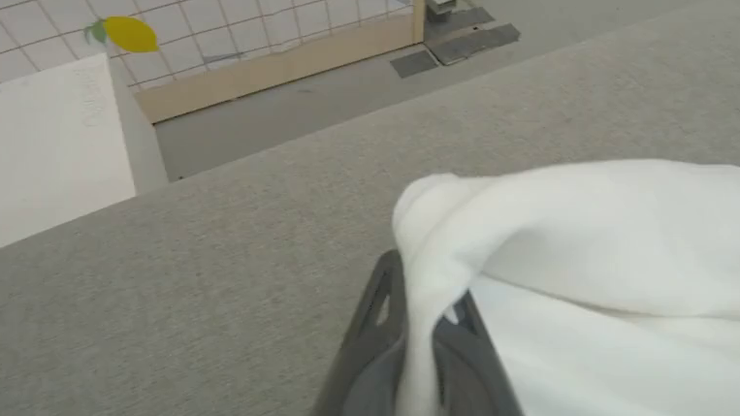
| which farther the spot at pixel x=258, y=80 or the white box at x=28, y=161 | The spot at pixel x=258, y=80. |
| which farther the spot at pixel x=319, y=195 or the spot at pixel x=100, y=399 | The spot at pixel x=319, y=195. |
| which farther the spot at pixel x=146, y=135 or the spot at pixel x=595, y=124 | The spot at pixel x=146, y=135. |
| which farther the spot at pixel x=594, y=4 or the spot at pixel x=59, y=381 | The spot at pixel x=594, y=4. |
